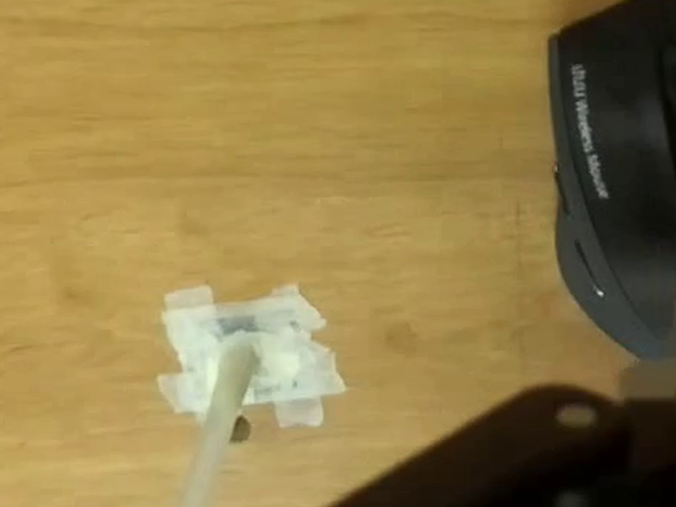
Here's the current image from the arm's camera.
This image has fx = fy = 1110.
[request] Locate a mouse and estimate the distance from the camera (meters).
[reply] <623, 151>, 0.246 m
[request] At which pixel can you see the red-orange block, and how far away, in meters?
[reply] No red-orange block in this image.
